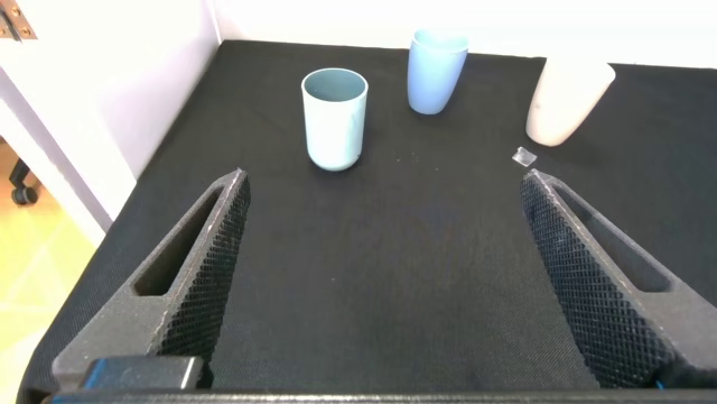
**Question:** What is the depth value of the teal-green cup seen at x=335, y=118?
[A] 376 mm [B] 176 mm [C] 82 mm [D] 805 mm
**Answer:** [A] 376 mm

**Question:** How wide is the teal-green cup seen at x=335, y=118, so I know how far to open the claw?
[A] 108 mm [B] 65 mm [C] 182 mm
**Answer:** [B] 65 mm

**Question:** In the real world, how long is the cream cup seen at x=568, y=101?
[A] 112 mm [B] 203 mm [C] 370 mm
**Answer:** [A] 112 mm

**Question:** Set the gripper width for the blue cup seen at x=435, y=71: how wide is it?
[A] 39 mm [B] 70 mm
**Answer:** [B] 70 mm

